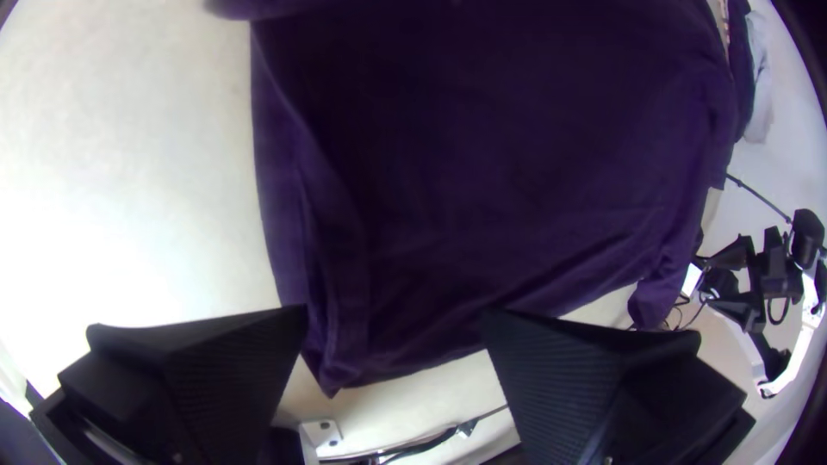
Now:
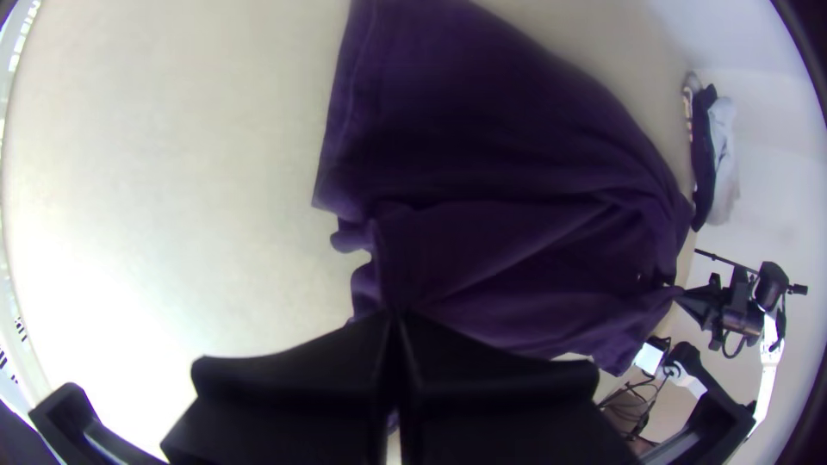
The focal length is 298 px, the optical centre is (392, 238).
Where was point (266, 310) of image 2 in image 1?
[147, 179]
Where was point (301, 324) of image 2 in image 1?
[201, 194]
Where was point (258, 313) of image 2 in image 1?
[139, 188]
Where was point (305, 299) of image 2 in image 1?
[199, 147]
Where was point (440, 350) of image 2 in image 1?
on the gripper
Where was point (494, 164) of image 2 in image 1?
out of view
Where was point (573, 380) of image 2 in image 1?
on the gripper
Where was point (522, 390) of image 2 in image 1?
on the gripper
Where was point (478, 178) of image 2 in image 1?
out of view
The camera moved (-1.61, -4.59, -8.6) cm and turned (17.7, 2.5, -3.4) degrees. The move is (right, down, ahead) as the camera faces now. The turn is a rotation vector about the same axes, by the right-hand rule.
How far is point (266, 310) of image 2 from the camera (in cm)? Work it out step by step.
Match in image 1: (147, 179)
Lens distortion: too large to triangulate
Depth ~ 16.6 cm
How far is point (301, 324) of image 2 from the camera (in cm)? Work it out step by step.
Match in image 1: (201, 194)
Lens distortion: too large to triangulate
Depth ~ 17.5 cm
